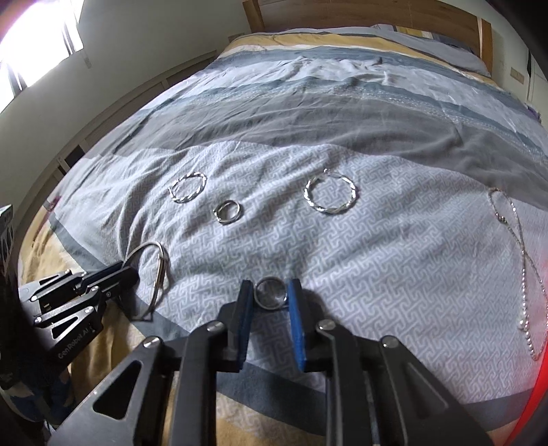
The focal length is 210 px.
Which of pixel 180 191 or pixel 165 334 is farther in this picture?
pixel 180 191

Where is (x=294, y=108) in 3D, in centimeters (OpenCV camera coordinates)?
(3.2, -16.2, 24.4)

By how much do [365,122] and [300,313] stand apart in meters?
0.21

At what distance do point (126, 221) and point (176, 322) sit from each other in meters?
0.13

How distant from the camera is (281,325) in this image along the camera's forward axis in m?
0.10

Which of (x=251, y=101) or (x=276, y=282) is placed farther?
(x=251, y=101)

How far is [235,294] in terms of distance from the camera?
117 millimetres

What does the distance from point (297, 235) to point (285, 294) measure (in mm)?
39

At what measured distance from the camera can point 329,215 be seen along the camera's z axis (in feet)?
0.44

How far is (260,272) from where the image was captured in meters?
0.12

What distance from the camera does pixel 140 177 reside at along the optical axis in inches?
8.84

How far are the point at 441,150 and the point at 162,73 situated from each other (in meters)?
1.71

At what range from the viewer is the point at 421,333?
79 millimetres

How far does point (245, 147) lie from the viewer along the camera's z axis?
0.21 m

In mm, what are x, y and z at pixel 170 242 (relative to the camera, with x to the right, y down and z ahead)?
(-79, 9, 153)

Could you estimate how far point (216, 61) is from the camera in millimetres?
848

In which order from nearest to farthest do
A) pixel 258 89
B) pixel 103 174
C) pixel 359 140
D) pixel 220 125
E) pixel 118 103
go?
1. pixel 359 140
2. pixel 220 125
3. pixel 103 174
4. pixel 258 89
5. pixel 118 103

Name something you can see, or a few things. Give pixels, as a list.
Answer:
- small silver ring [270,293]
- chain necklace [524,260]
